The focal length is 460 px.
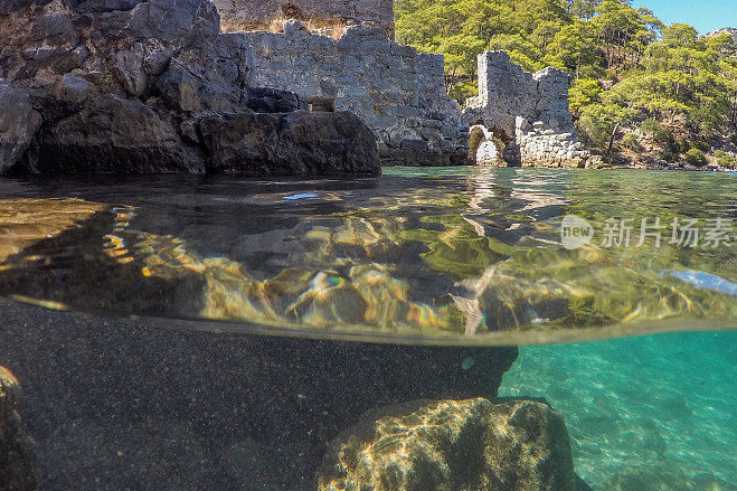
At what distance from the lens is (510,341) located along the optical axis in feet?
5.99

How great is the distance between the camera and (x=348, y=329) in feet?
5.52

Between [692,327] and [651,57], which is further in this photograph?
[651,57]

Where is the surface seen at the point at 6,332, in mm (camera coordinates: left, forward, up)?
(2812, 3513, -675)

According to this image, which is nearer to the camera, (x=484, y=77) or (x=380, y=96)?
(x=380, y=96)

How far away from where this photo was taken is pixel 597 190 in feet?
18.5

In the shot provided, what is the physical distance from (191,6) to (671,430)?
7.89 m

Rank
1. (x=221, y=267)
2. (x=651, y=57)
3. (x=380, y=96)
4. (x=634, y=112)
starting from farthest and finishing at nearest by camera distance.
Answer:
(x=651, y=57) > (x=634, y=112) > (x=380, y=96) > (x=221, y=267)

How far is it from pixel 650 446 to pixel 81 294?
575cm

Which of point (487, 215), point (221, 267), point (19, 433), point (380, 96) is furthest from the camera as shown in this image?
point (380, 96)

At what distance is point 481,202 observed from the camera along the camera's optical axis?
389cm

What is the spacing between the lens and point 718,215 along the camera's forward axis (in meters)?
3.61

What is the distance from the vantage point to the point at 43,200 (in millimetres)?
2994

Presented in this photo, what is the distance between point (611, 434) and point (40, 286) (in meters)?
5.87

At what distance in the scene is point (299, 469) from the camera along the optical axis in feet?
10.9

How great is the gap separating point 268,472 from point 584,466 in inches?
132

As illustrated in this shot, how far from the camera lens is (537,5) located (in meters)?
37.3

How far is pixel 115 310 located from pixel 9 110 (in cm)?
435

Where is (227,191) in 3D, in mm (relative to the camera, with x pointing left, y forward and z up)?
(1165, 3735, 445)

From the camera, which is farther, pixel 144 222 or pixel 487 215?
pixel 487 215

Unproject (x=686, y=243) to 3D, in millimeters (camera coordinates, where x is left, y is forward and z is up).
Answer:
(-1722, 2504, 14)

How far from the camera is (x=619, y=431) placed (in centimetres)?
548

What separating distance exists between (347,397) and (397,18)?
3840 centimetres
